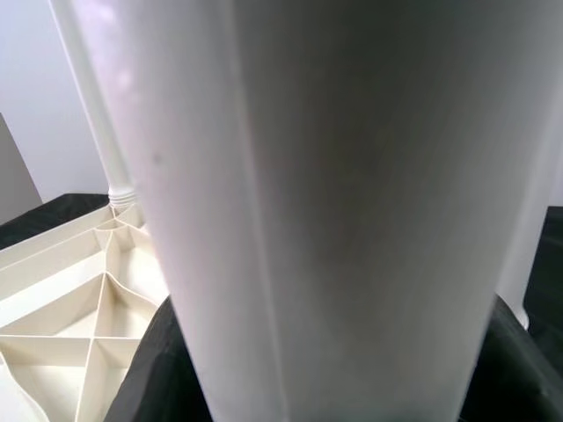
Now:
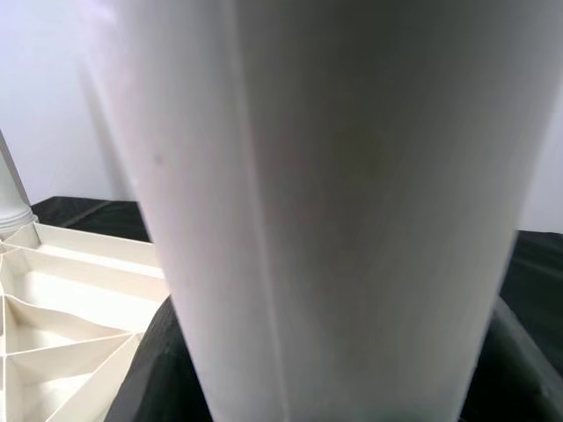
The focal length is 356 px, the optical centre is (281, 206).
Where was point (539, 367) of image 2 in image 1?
on the gripper
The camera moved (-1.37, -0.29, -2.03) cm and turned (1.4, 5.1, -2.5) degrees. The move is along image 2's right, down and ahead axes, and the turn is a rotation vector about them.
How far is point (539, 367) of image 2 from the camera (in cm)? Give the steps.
Same point in image 1: it moves with the camera, so can't triangulate
Depth ≈ 6.0 cm
